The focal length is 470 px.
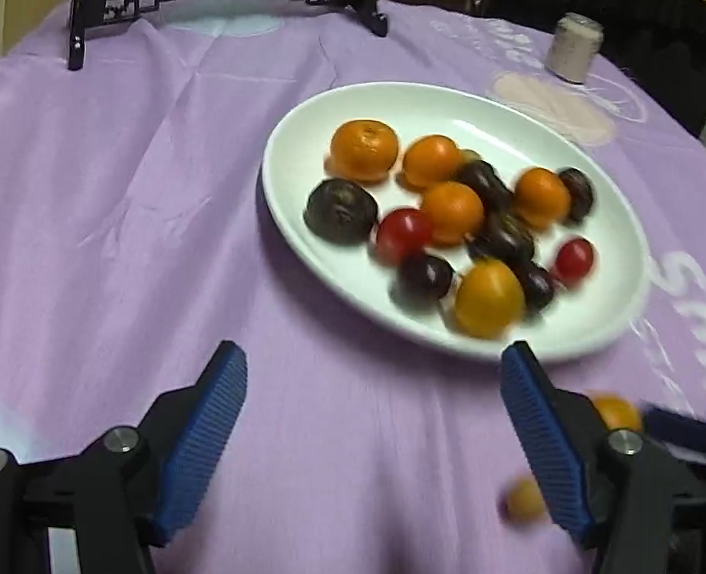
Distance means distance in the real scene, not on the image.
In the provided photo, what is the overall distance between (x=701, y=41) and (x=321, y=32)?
4.686 feet

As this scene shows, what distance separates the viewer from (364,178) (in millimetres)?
293

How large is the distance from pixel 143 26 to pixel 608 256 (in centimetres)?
51.0

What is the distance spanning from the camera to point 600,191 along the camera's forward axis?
320mm

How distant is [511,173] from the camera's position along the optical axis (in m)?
0.35

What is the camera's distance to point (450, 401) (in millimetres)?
218

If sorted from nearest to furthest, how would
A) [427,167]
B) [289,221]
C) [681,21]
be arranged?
1. [289,221]
2. [427,167]
3. [681,21]

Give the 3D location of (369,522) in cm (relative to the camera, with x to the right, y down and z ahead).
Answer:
(0.6, 9.5, 17.3)

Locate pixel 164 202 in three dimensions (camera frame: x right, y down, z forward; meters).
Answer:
(-0.115, -0.048, 0.268)

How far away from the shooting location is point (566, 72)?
0.55 m

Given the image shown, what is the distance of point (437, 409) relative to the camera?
8.40 inches

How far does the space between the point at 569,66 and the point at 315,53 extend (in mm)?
351

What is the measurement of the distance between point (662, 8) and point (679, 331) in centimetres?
136.3

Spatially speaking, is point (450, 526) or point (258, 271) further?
point (258, 271)

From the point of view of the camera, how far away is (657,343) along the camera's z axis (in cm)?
26.4

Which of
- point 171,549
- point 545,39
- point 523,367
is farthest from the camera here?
point 545,39

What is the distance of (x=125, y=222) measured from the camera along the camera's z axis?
251 mm

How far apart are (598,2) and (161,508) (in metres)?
1.47

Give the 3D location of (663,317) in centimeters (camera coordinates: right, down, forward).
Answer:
(21.7, 2.8, 28.1)

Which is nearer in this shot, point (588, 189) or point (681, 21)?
point (588, 189)

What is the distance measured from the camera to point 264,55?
0.44 m

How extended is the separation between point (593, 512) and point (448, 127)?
0.35 metres
